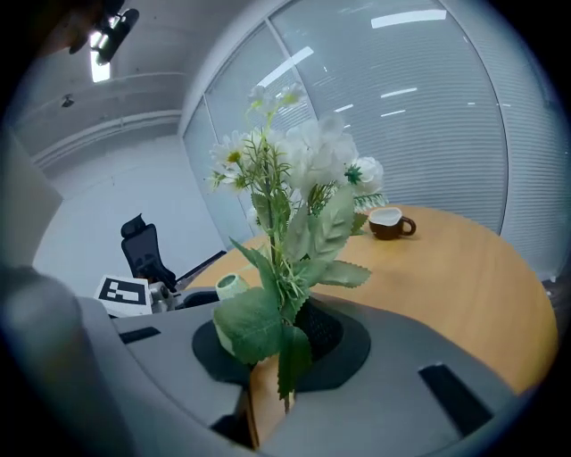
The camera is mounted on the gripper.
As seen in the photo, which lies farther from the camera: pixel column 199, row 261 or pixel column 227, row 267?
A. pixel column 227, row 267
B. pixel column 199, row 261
B
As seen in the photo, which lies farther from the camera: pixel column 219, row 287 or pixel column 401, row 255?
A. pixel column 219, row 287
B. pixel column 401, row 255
B
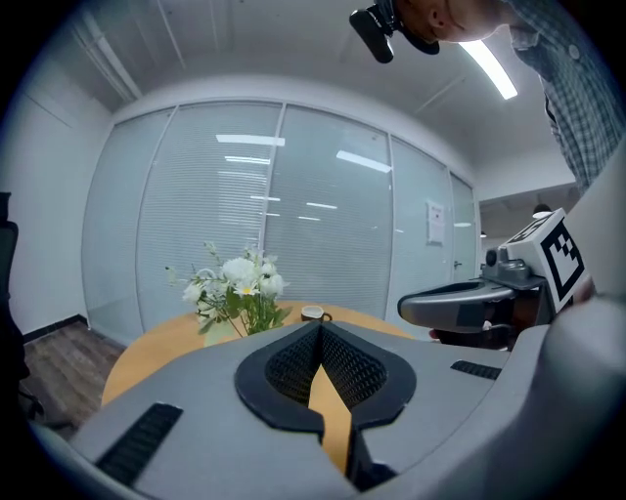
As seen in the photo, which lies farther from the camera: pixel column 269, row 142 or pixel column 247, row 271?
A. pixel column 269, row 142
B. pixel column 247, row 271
A
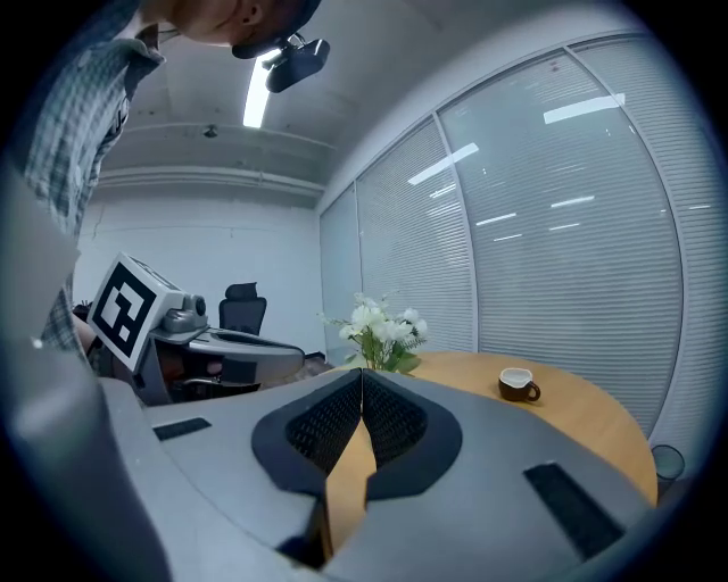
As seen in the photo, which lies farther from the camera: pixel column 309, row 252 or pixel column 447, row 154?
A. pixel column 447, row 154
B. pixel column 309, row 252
B
